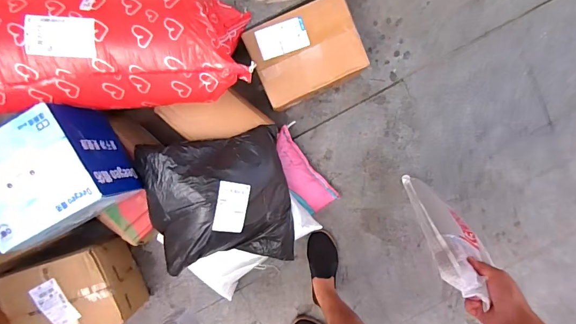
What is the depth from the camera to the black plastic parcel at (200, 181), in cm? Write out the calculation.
Edges: (149, 214), (289, 191)
Actual size parallel to the image plane ~ 38.0 cm
Apparent size = sqrt((289 - 149)**2 + (214 - 191)**2) = 142 px
Focal length ~ 360 px
Distance from the camera = focal length * actual size / apparent size = 360 * 38.0 / 142 = 96.3 cm
